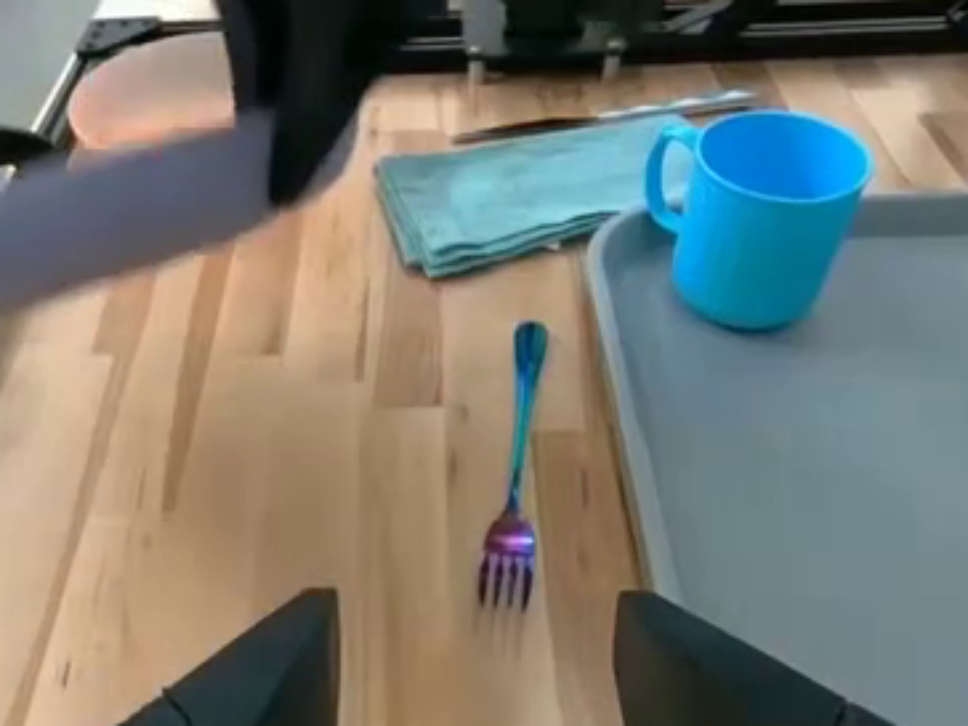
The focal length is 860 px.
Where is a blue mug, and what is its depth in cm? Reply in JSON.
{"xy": [783, 171], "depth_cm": 47.1}
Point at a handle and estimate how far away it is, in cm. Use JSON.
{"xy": [682, 134], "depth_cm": 47.6}
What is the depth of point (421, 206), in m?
0.578
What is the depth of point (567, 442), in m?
0.446
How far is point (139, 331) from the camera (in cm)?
51.5
